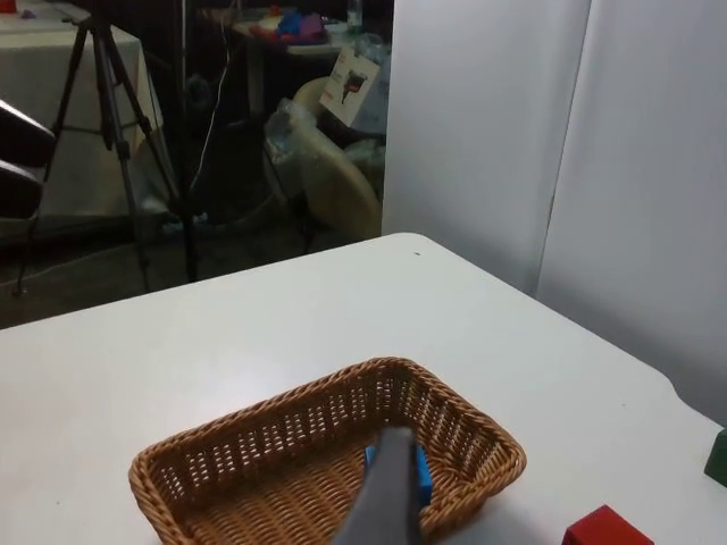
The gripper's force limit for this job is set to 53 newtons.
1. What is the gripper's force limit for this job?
53 newtons
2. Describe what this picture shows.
A brown woven basket with a blue block inside sits on a white table, with a red block and a green object near the right edge and a tripod and a chair in the dim background.
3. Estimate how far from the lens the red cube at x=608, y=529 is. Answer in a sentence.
In this image, the depth of the red cube at x=608, y=529 is roughly 0.546 meters.
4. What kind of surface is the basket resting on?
It is resting on a smooth white tabletop.
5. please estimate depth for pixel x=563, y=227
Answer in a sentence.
In this image, the depth of pixel x=563, y=227 is roughly 0.966 meters.
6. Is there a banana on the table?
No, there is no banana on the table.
